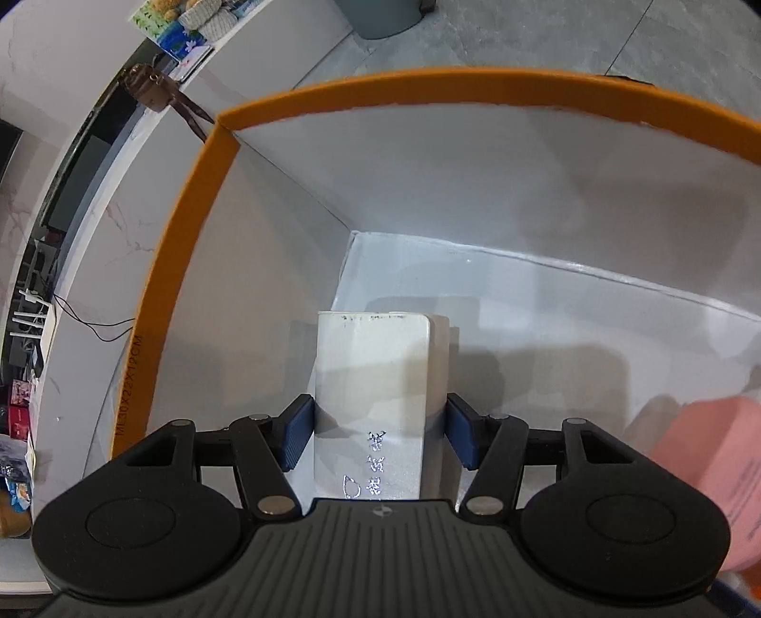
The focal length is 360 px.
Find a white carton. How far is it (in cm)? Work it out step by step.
Location: (376, 376)
Endpoints: (316, 402), (443, 408)
Span in the image = √((443 − 316)² + (408 − 402)²) = 127 px
Actual span ≈ 5.2 cm
Distance from the camera = focal length × actual span ÷ span in the image = 360 × 5.2 ÷ 127 = 14.7 cm
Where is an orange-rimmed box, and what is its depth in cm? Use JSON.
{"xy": [190, 224], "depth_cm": 11.9}
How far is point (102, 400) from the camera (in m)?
1.067
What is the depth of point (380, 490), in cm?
12.7
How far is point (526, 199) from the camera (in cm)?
11.5
